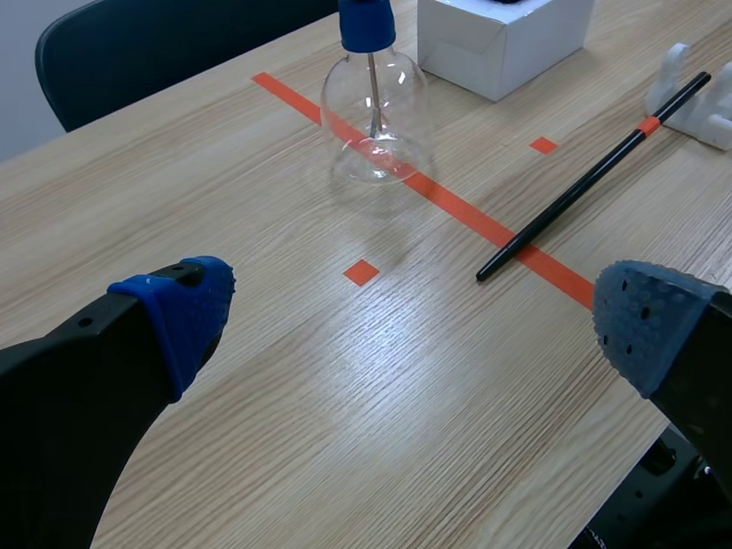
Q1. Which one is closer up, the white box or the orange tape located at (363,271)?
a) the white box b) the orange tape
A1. b

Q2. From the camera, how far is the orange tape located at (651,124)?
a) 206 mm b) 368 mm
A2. b

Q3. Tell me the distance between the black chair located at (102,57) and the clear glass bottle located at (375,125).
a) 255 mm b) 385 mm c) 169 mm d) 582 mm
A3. b

